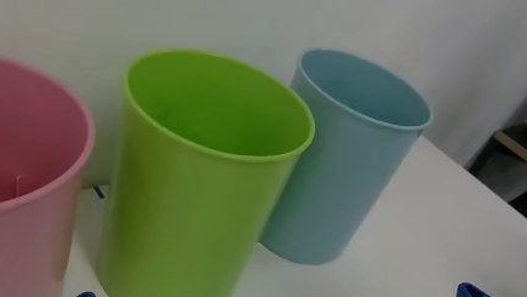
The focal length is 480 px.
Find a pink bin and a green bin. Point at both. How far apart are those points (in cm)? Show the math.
Pink bin: at (40, 142), depth ≈ 35.6 cm
Green bin: at (199, 163), depth ≈ 34.2 cm
Gap across the image ≈ 12.3 cm
Depth gap = 35.6 − 34.2 = 1.4 cm
Straight-line distance = √(gap across the image² + depth gap²) = √(12.3² + 1.4²) = 12.4 cm
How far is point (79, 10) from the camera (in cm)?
43.9
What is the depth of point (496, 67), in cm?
117.6
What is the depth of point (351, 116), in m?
0.470
